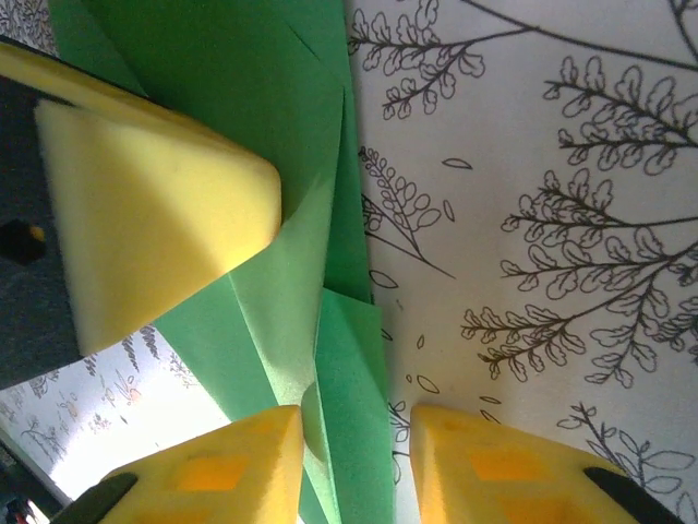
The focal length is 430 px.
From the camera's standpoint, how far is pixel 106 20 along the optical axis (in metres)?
0.102

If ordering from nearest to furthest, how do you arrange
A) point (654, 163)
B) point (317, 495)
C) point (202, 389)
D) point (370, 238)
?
point (654, 163), point (370, 238), point (317, 495), point (202, 389)

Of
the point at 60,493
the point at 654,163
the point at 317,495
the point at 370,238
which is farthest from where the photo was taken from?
the point at 60,493

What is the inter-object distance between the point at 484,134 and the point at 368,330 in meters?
0.044

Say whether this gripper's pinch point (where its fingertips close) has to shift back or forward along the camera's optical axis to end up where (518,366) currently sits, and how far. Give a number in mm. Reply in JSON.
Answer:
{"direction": "back", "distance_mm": 18}

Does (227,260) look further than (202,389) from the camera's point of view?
No

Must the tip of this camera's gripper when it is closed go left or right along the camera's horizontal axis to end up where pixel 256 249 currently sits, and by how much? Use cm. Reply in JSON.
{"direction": "left", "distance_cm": 1.9}

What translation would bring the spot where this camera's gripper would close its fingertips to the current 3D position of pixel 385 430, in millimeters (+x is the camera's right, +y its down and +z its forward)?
(6, 3, 3)

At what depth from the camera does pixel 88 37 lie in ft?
0.351

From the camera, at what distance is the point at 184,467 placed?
2.62 inches

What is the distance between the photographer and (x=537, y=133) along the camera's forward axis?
0.204ft

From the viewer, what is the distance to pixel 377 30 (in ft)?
0.230

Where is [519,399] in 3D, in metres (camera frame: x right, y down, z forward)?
(0.031, 0.025, 0.077)

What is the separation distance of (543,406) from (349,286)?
42 millimetres

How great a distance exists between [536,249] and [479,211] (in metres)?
0.011

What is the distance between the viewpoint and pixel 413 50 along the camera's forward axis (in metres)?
0.068

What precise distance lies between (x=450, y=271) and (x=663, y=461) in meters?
0.045

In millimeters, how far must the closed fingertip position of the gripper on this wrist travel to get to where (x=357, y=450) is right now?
11

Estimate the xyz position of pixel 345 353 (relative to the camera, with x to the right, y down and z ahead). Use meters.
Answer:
(-0.002, 0.020, 0.092)

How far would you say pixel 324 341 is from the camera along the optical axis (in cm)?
9.3

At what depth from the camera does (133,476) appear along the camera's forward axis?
0.062 m

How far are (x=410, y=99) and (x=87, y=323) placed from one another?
61mm

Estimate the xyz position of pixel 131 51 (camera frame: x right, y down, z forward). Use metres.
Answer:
(-0.053, -0.050, 0.101)

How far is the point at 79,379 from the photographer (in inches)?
7.90

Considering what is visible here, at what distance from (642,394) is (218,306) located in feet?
0.310

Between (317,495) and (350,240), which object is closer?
(350,240)

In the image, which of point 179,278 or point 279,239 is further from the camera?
point 279,239
